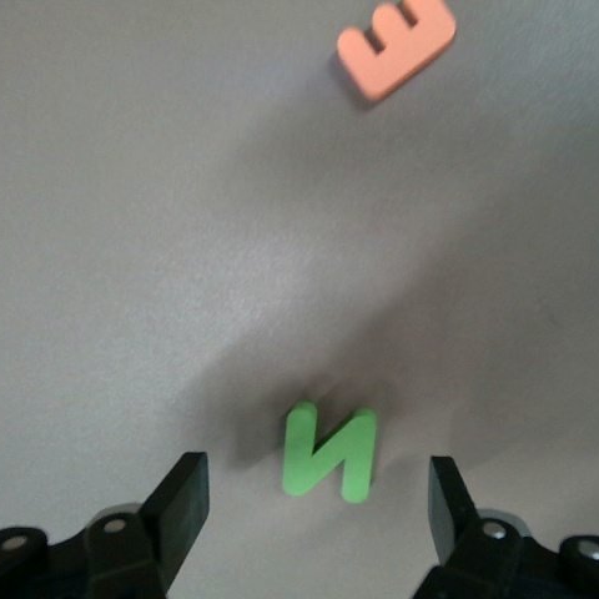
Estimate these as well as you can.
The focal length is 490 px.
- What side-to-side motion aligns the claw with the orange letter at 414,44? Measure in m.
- 0.030 meters to the right
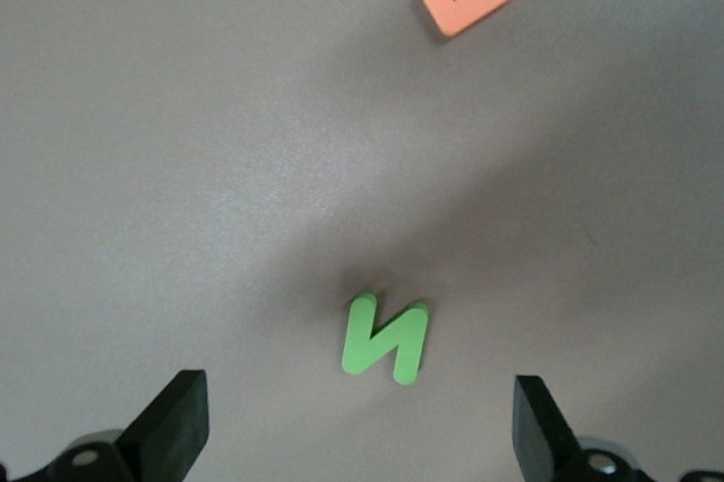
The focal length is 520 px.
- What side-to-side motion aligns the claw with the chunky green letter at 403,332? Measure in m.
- 0.014 meters to the right
